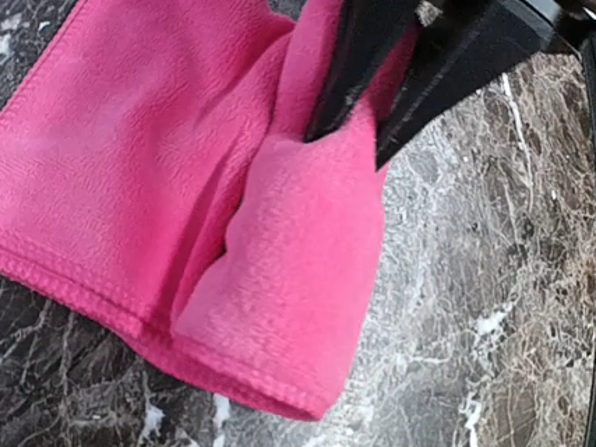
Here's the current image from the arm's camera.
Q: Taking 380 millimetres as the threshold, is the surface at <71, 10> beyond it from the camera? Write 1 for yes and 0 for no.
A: 0
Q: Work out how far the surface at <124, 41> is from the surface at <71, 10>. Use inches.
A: 1.6 inches.
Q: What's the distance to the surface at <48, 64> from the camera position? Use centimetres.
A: 16.8 centimetres.
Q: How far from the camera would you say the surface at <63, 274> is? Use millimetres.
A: 140 millimetres.
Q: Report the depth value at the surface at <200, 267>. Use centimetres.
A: 15.2 centimetres.
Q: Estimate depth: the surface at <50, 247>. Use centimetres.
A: 14.2 centimetres.
